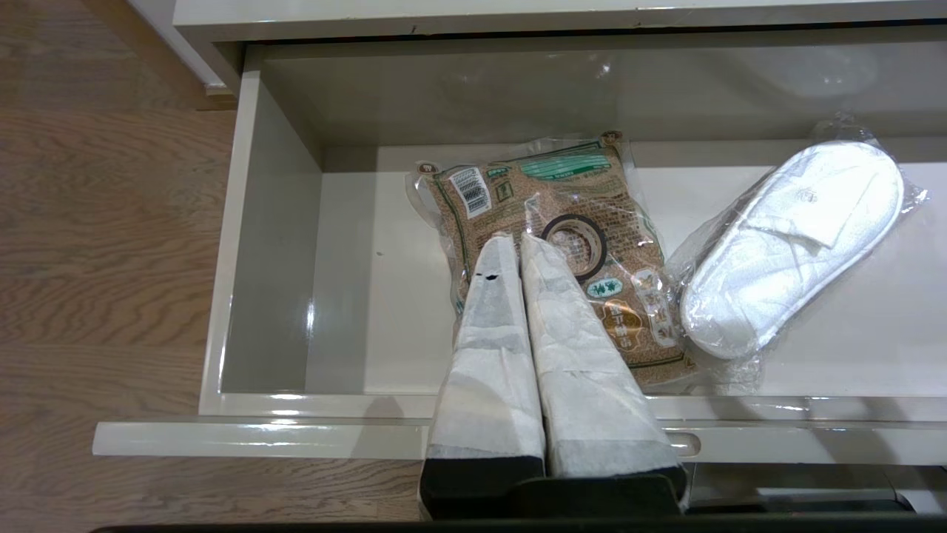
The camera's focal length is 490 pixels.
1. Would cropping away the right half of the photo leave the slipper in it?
no
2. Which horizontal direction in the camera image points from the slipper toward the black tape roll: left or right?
left
